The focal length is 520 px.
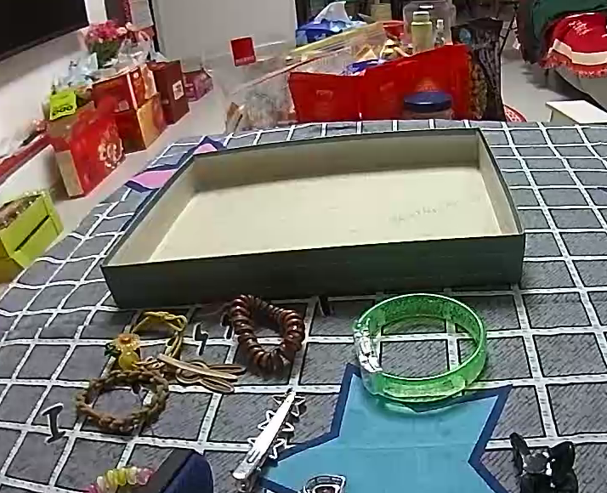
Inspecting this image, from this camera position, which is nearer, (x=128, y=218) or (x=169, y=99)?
(x=128, y=218)

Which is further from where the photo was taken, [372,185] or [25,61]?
[25,61]

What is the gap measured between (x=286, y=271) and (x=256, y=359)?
2.65 inches

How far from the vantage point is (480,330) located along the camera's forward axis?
10.34 inches

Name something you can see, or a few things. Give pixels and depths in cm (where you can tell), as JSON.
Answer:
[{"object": "dark brown bead bracelet", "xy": [266, 329]}, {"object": "silver hair clip", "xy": [269, 442], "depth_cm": 23.5}, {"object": "braided tan bracelet", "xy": [121, 399]}, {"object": "green bangle", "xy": [421, 346]}, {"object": "empty grey-green tray", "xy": [309, 260], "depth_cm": 32.6}]

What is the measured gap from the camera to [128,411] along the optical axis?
0.914ft

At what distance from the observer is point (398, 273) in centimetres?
32.2

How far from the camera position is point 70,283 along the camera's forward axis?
423mm

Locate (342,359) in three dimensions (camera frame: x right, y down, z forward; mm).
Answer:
(21, 62, 286)

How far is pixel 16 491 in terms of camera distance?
0.786ft

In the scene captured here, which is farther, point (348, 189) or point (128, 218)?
point (128, 218)

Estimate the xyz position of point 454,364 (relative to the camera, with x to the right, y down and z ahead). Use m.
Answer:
(0.079, 0.062, 0.264)

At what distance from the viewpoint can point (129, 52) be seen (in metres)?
2.73

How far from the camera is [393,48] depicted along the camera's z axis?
1208 millimetres

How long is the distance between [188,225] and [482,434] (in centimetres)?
33.0

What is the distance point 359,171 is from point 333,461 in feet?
1.06

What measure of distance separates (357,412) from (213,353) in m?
0.10

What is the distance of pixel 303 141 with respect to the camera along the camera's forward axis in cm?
50.7
